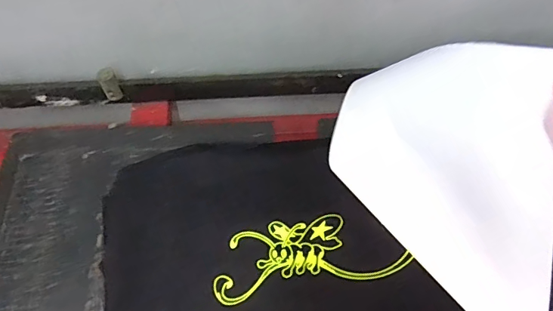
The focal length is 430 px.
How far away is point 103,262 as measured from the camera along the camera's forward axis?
593mm

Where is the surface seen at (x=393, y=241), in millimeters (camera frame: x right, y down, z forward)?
(157, 116, 563)

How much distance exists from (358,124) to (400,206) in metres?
0.126

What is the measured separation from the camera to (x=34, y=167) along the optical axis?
672 mm

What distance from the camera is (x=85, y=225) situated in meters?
0.619

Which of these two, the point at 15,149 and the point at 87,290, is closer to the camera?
the point at 87,290

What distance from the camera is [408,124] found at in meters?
0.579

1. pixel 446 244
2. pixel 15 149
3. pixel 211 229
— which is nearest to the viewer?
pixel 446 244

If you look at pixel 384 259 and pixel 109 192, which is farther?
pixel 109 192

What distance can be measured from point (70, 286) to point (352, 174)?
40.2 cm

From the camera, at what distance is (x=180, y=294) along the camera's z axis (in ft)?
1.815

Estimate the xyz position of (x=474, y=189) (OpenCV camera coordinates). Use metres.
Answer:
(0.253, 0.043, 0.530)

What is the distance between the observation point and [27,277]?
592 millimetres

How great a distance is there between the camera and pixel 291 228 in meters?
0.586

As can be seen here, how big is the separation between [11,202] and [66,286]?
0.161 metres

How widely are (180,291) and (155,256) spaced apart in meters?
0.062

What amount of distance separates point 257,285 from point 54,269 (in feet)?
0.898

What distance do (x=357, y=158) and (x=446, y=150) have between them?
0.119m

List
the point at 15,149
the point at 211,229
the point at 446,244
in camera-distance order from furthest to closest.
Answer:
the point at 15,149 > the point at 211,229 > the point at 446,244

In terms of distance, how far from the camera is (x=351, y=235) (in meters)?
0.576

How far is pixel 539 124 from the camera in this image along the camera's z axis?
0.558m

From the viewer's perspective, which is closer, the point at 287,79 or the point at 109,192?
the point at 109,192

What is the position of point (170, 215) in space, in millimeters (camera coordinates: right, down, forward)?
(-145, 84, 609)
